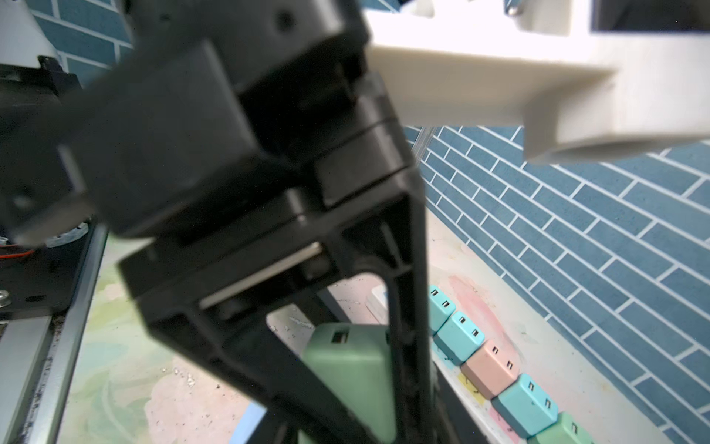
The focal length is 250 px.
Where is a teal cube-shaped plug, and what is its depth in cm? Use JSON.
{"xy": [459, 338], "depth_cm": 29.5}
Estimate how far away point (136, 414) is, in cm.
18.7
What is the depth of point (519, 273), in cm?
62.8
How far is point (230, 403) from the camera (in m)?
0.21
